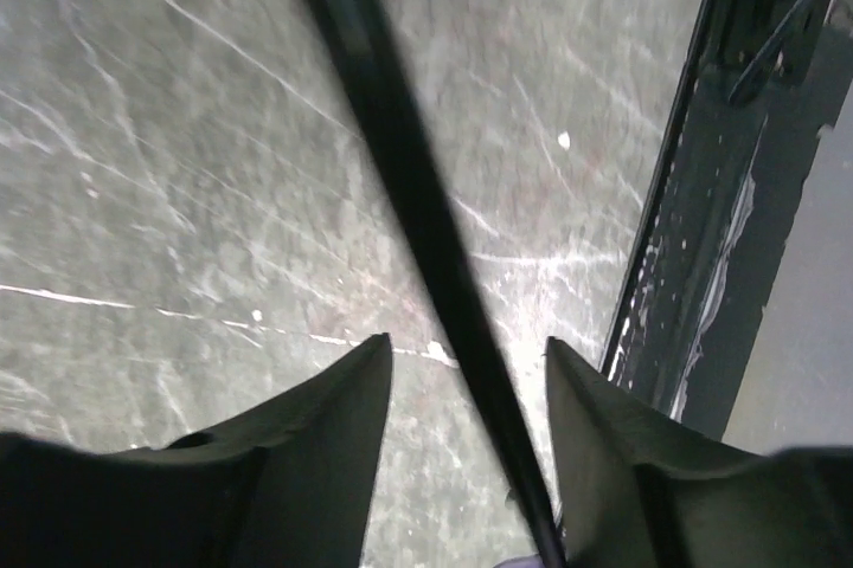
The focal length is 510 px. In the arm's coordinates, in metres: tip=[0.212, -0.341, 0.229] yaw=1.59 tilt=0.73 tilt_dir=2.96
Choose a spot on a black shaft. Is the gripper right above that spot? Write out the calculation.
Black shaft: at (352, 23)
Spot straight below the gripper: (428, 257)
Error right in the image ≈ -0.046 m
Error up in the image ≈ 0.150 m
Image right, in the arm's axes = (cos(yaw), sin(yaw)) = (cos(1.59), sin(1.59)) = (-0.019, 1.000)
Image up, in the arm's axes = (-sin(yaw), cos(yaw)) = (-1.000, -0.019)
Move = error right × image right + error up × image up = -0.046 × (-0.019, 1.000) + 0.150 × (-1.000, -0.019) = (-0.149, -0.049) m
Goal = tip + move = (0.212, -0.341) + (-0.149, -0.049) = (0.063, -0.390) m
Length of the move = √((-0.149)² + (-0.049)²) = 0.157 m
Lined up (within 0.02 m)? 0.157 ≥ 0.02, so no
